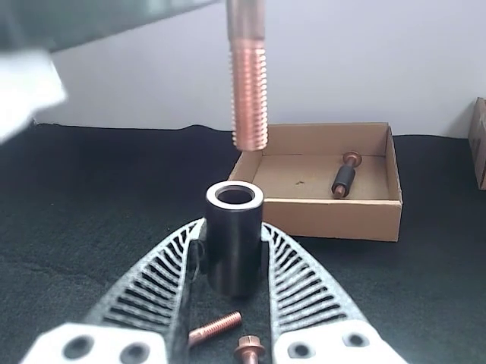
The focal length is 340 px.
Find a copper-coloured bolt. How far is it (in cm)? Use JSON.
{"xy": [250, 349], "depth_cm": 22.9}
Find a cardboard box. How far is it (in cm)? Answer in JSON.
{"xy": [296, 168], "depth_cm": 42.4}
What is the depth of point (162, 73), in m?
0.519
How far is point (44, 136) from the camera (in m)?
0.654
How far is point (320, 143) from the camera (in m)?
0.430
